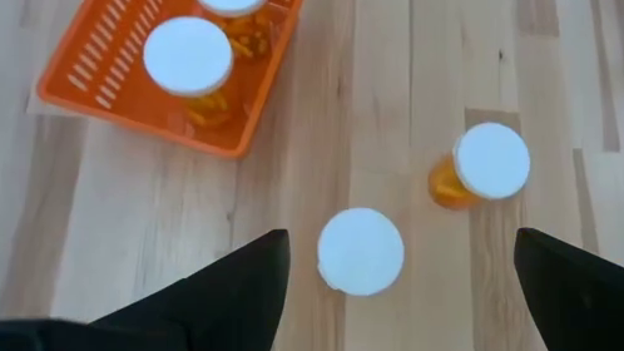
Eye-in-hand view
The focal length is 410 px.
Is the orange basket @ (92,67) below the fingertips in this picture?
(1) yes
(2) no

2

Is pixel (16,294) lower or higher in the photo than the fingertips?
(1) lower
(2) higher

1

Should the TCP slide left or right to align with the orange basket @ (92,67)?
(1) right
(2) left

2

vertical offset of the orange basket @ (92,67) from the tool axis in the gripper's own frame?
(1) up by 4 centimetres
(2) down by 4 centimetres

1

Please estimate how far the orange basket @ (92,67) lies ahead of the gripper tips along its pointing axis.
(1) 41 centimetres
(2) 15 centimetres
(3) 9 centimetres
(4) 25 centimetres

2

